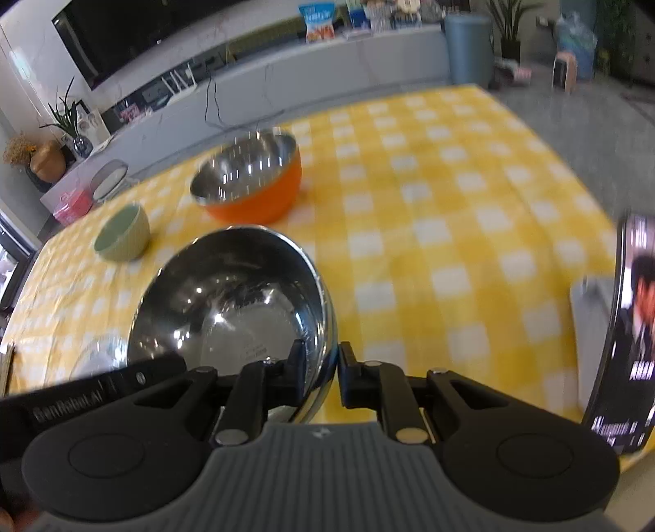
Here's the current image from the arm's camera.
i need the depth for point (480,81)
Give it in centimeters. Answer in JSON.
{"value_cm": 116.5}
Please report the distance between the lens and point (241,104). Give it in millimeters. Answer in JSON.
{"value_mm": 1486}
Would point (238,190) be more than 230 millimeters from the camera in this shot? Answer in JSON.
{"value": true}
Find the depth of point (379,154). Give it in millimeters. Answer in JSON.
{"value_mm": 373}
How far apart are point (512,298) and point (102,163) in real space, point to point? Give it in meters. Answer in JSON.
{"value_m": 2.350}
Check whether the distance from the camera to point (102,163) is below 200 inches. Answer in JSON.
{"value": true}
